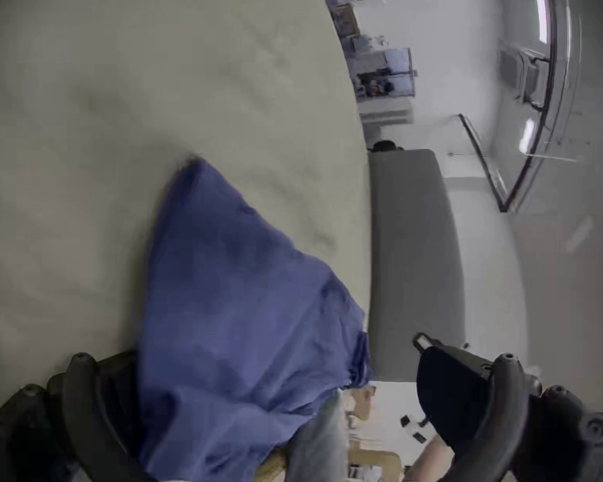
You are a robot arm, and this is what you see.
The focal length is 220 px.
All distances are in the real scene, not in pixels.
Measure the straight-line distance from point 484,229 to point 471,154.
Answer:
3.20 metres
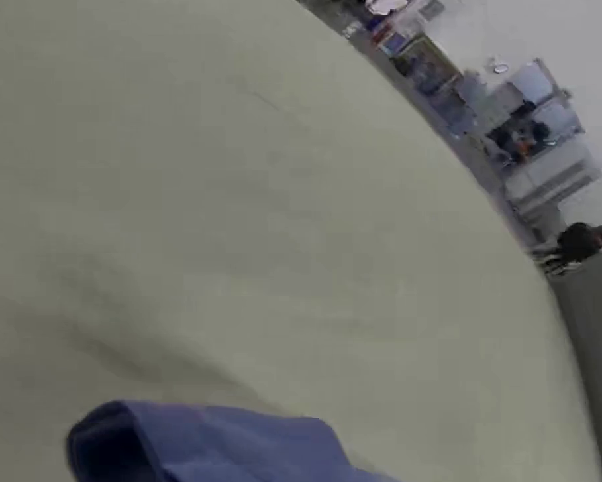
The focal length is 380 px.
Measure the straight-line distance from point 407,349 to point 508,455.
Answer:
0.26 metres
